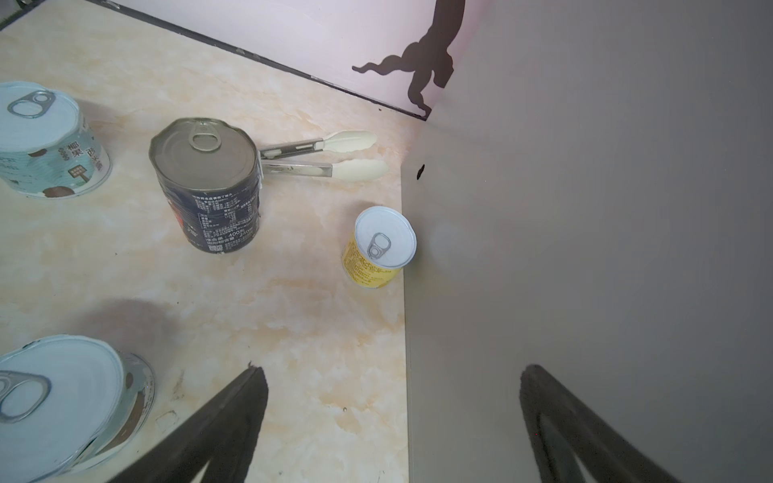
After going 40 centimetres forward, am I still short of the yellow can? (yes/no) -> no
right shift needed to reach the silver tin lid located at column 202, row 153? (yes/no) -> no
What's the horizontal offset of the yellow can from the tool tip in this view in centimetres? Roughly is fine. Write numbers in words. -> left one centimetre
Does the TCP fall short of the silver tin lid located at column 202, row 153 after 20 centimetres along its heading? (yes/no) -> no
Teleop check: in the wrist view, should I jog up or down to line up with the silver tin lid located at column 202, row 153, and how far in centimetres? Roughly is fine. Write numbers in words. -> up four centimetres
